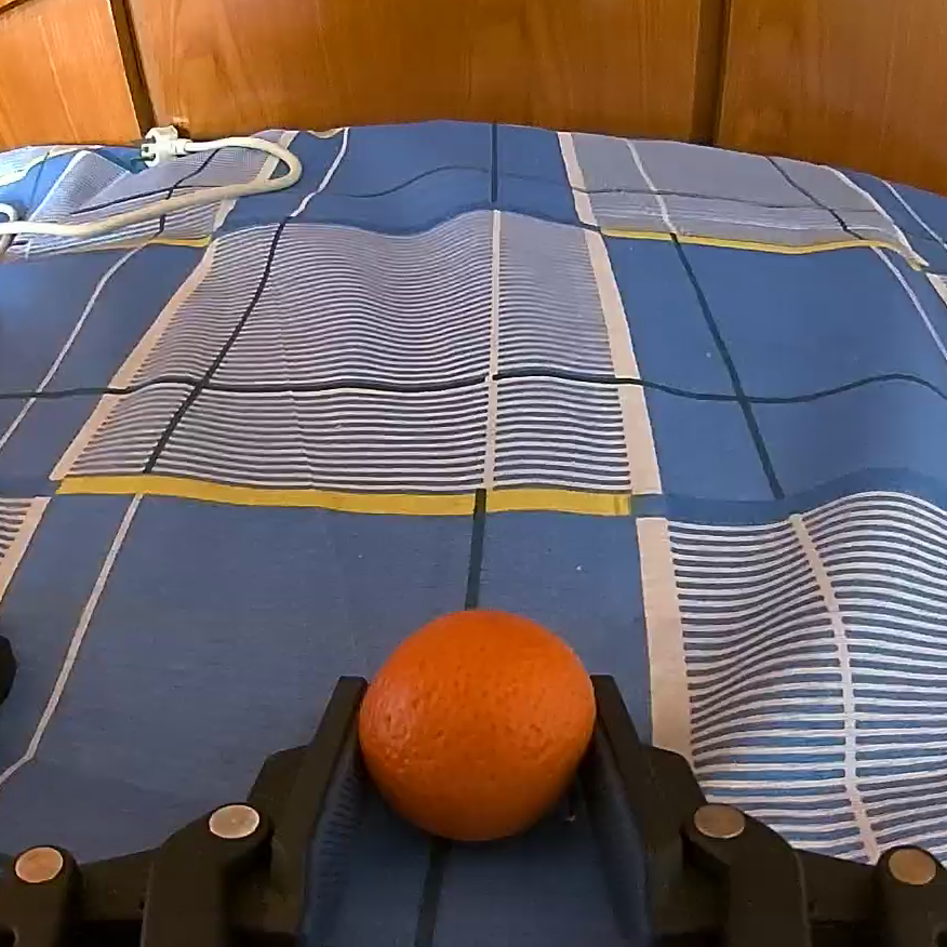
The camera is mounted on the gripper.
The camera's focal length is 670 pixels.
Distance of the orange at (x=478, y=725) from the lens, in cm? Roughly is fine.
9

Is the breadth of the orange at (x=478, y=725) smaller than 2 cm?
no

